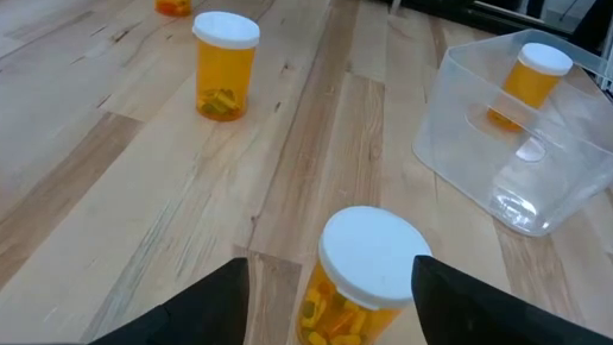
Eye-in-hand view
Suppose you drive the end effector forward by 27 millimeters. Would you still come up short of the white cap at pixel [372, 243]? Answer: Yes.
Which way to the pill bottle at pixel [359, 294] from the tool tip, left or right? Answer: To center on the pill bottle at pixel [359, 294], the arm must translate right.
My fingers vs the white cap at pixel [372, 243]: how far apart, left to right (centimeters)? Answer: Taken left-right from the claw, the white cap at pixel [372, 243] is located 2 centimeters to the right.
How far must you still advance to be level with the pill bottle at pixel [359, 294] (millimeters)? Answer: In the gripper's forward direction, the gap from the tips to the pill bottle at pixel [359, 294] measures 26 millimeters.
